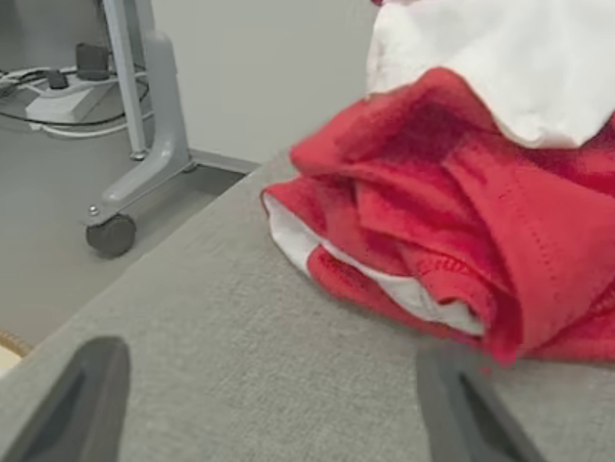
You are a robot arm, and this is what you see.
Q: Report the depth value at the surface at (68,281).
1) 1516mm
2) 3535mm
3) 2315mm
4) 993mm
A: 4) 993mm
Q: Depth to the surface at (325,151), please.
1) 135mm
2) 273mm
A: 2) 273mm
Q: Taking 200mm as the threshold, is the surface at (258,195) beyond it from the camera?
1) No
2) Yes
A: 2) Yes
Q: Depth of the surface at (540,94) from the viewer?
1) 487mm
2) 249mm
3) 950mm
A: 2) 249mm
